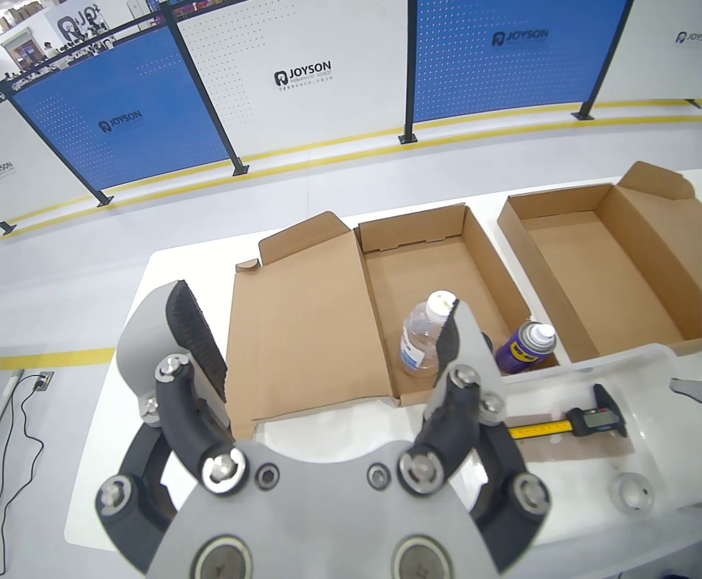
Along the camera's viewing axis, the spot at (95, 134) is 200.6 centimeters out.
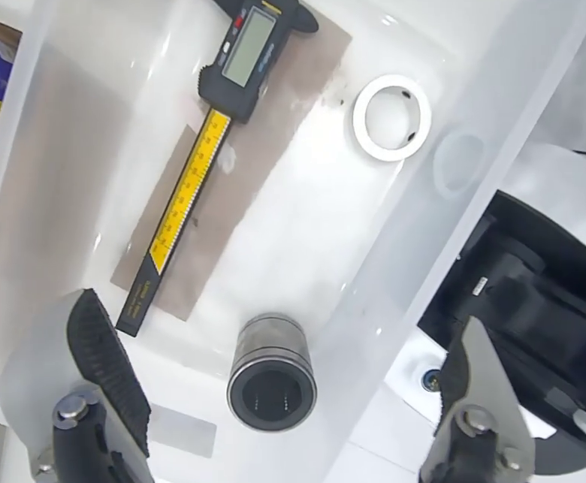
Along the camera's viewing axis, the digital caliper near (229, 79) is 22.3 centimeters out.
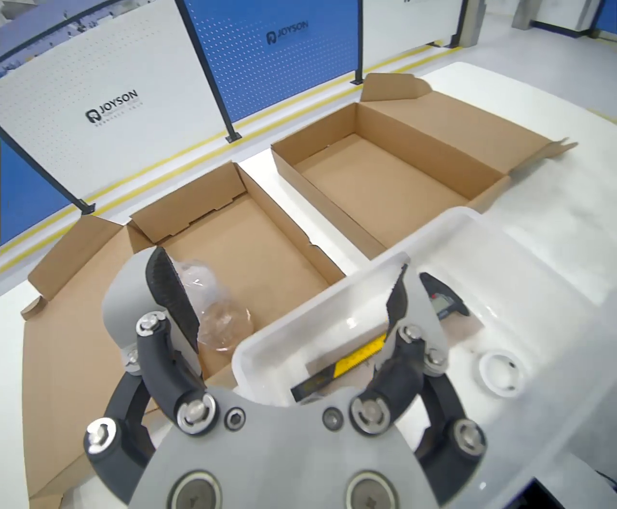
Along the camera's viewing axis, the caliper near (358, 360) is 26.6 centimeters out.
